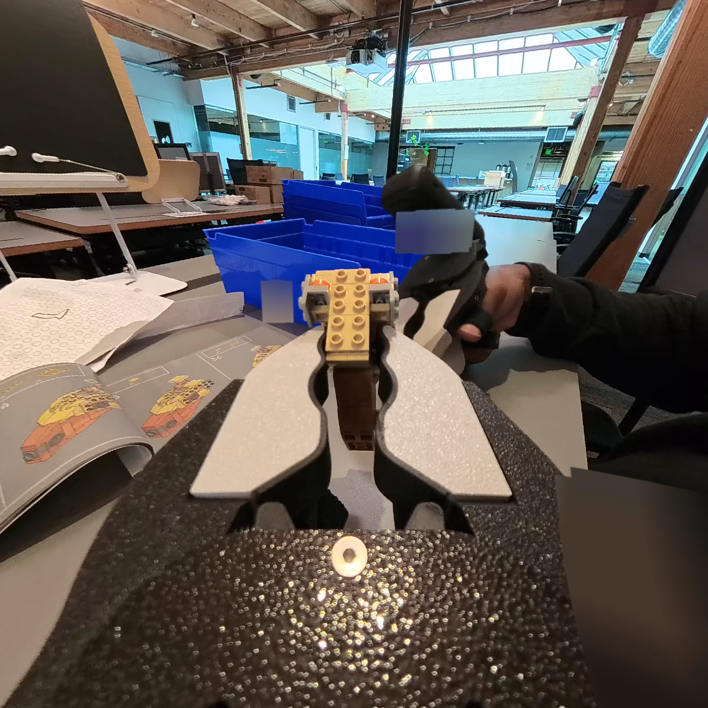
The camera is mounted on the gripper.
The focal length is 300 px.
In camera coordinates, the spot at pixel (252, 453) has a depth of seven centimetres.
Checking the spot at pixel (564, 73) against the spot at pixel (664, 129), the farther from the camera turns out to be the spot at pixel (564, 73).
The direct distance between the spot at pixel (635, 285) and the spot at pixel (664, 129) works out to two hundred sixty-five centimetres.
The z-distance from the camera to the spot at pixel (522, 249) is one hundred twenty-two centimetres.
